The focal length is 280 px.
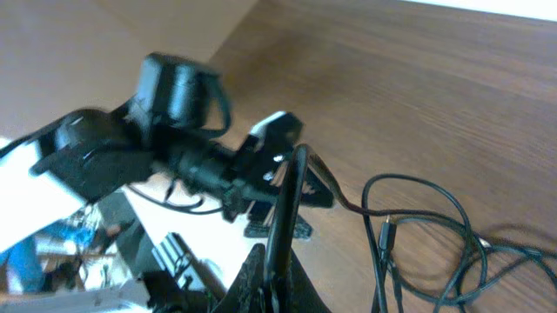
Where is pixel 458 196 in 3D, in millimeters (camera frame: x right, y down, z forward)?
(278, 61, 428)

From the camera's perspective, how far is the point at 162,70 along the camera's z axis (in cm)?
24.4

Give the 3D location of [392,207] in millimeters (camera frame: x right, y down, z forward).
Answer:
(193, 85, 465)

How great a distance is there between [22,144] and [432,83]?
0.592 meters

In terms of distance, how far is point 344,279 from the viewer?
455 mm

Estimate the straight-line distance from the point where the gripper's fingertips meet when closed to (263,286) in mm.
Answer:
27

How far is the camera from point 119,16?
0.704 meters

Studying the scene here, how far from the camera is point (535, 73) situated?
44.7 centimetres

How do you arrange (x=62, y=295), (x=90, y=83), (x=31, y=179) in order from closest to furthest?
(x=31, y=179) → (x=62, y=295) → (x=90, y=83)

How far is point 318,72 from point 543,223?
1.579 feet

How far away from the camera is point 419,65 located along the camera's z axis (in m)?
0.549

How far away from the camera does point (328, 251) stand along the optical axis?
0.485m

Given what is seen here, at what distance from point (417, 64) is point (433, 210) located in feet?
0.957

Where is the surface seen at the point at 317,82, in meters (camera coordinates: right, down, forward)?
(0.096, -0.172, 0.656)

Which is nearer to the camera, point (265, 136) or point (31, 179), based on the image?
point (31, 179)

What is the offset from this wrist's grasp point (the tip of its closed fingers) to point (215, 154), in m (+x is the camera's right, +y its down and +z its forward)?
(-0.058, -0.036, 0.179)

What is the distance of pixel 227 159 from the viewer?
27.1cm

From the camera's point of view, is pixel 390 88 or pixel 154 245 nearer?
pixel 390 88

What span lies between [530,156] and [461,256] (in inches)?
6.99

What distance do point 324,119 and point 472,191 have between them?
0.969ft

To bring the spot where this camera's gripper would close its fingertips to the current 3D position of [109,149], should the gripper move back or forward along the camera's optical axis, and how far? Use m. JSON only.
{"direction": "forward", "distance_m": 0.135}

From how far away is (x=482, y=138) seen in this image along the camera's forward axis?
44.4cm

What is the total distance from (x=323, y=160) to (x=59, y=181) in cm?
43.1

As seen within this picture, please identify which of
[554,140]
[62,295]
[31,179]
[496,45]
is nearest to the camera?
[31,179]

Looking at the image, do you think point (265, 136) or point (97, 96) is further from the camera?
point (97, 96)

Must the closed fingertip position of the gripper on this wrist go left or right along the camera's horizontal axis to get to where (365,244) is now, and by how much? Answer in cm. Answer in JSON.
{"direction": "right", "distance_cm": 14.6}

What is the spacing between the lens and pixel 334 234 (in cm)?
49.3
